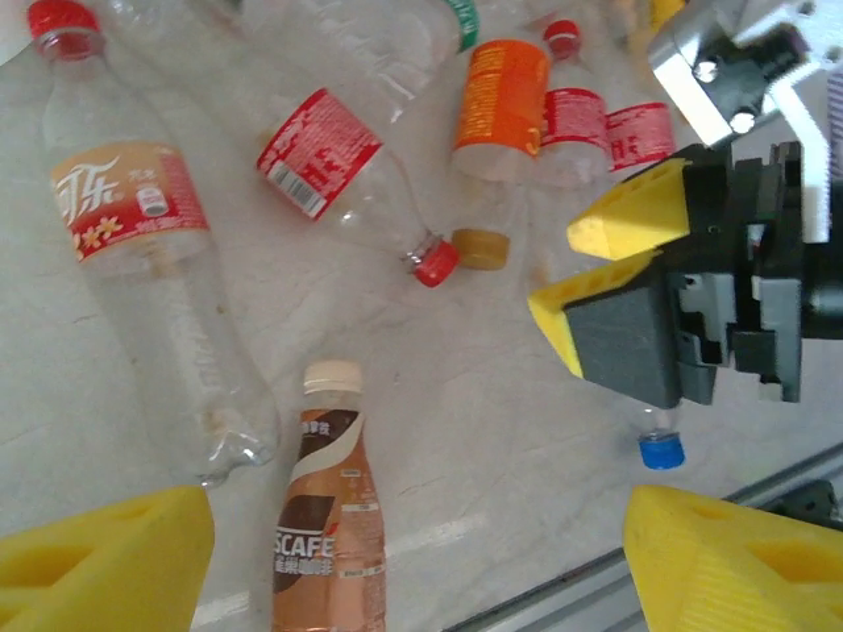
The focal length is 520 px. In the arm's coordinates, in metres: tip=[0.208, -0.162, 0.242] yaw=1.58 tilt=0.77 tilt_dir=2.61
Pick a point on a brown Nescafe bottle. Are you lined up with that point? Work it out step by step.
Brown Nescafe bottle: pixel (329, 536)
Going straight down, the gripper lands at: (252, 453)
Error right in the picture ≈ 0.039 m
Error up in the picture ≈ -0.041 m
Picture right, in the arm's axes = (cos(yaw), sin(yaw)) = (cos(1.58), sin(1.58)) = (-0.009, 1.000)
Picture up, in the arm's axes = (-sin(yaw), cos(yaw)) = (-1.000, -0.009)
Move = error right × picture right + error up × picture up = 0.039 × (-0.009, 1.000) + (-0.041) × (-1.000, -0.009) = (0.041, 0.039) m
Target = tip + move = (0.208, -0.162) + (0.041, 0.039) = (0.249, -0.123) m
Distance to move = √(0.041² + 0.039²) = 0.057 m
Lined up (within 0.02 m)? 0.057 ≥ 0.02, so no
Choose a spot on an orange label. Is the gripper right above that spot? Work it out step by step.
Orange label: pixel (507, 71)
Going straight down, the gripper lands at: (252, 453)
Error right in the picture ≈ 0.149 m
Error up in the picture ≈ 0.241 m
Picture right, in the arm's axes = (cos(yaw), sin(yaw)) = (cos(1.58), sin(1.58)) = (-0.009, 1.000)
Picture up, in the arm's axes = (-sin(yaw), cos(yaw)) = (-1.000, -0.009)
Move = error right × picture right + error up × picture up = 0.149 × (-0.009, 1.000) + 0.241 × (-1.000, -0.009) = (-0.242, 0.147) m
Target = tip + move = (0.208, -0.162) + (-0.242, 0.147) = (-0.034, -0.015) m
Distance to move = √((-0.242)² + 0.147²) = 0.283 m
Lined up (within 0.02 m)? 0.283 ≥ 0.02, so no
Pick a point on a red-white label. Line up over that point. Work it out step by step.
Red-white label: pixel (318, 152)
Going straight down, the gripper lands at: (252, 453)
Error right in the picture ≈ 0.024 m
Error up in the picture ≈ 0.155 m
Picture right, in the arm's axes = (cos(yaw), sin(yaw)) = (cos(1.58), sin(1.58)) = (-0.009, 1.000)
Picture up, in the arm's axes = (-sin(yaw), cos(yaw)) = (-1.000, -0.009)
Move = error right × picture right + error up × picture up = 0.024 × (-0.009, 1.000) + 0.155 × (-1.000, -0.009) = (-0.155, 0.023) m
Target = tip + move = (0.208, -0.162) + (-0.155, 0.023) = (0.053, -0.139) m
Distance to move = √((-0.155)² + 0.023²) = 0.157 m
Lined up before moving (within 0.02 m)? 0.157 ≥ 0.02, so no
